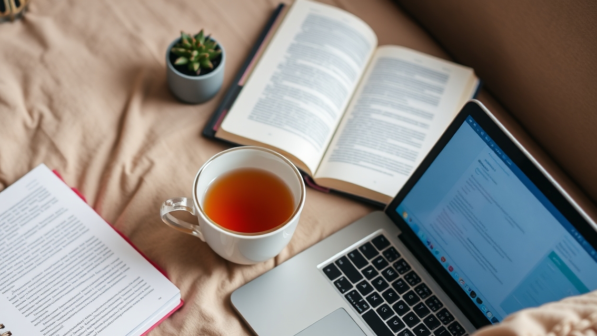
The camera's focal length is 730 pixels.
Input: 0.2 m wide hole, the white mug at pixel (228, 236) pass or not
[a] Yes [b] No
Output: a
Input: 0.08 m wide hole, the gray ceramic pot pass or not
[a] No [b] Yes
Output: b
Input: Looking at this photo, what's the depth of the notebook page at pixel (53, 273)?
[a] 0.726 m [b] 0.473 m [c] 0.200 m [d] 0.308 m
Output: a
